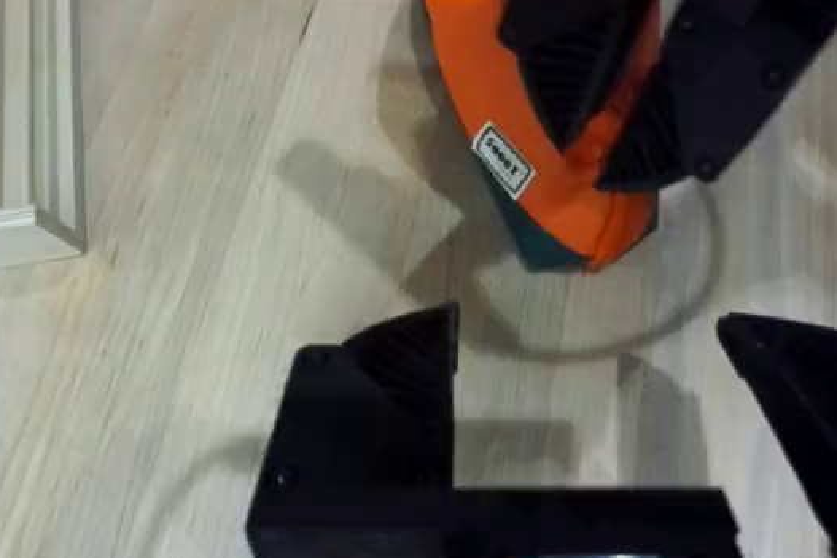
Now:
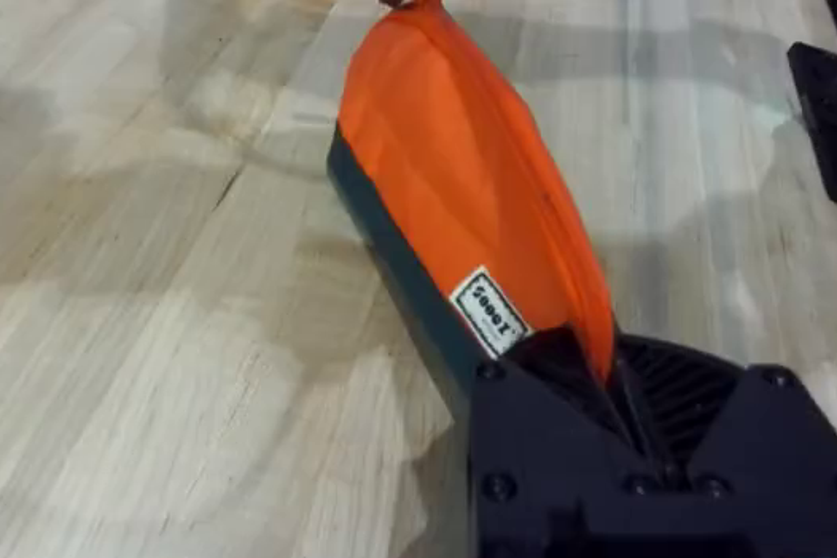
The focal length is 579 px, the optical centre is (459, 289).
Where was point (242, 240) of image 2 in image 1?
[326, 70]
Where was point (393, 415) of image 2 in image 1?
[462, 206]
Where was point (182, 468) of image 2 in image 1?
[307, 249]
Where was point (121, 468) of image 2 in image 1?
[266, 250]
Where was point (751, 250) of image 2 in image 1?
hidden
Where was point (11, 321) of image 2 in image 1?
[167, 149]
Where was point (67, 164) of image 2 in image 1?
[176, 15]
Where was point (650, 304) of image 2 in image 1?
hidden
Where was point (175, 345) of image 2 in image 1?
[288, 160]
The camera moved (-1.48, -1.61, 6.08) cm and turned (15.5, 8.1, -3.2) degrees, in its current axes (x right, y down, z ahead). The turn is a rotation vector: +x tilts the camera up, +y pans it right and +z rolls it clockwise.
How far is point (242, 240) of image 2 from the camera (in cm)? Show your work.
In image 1: (326, 70)
Lens distortion: small
With the camera's turn undone = (326, 70) rotated by (-15.5, -8.1, 3.2) degrees = (256, 222)
Parallax in y = 222 − 240 = -18 px
Pixels from centre = 222 − 289 = -67 px
Depth = (focal length × move down − pixels from centre × move ahead) / parallax = (579 × (-1.61) − (-67) × 6.08) / (-18) = (-932.19 − (-407.36)) / (-18) = -524.83 / (-18) = 29.2 cm
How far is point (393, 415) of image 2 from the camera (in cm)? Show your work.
In image 1: (462, 206)
Lens distortion: small
With the camera's turn undone = (462, 206) rotated by (-15.5, -8.1, 3.2) degrees = (380, 362)
Parallax in y = 362 − 415 = -53 px
Pixels from centre = 362 − 289 = 73 px
Depth = (focal length × move down − pixels from centre × move ahead) / parallax = (579 × (-1.61) − 73 × 6.08) / (-53) = (-932.19 − 443.84) / (-53) = -1376.03 / (-53) = 26.0 cm
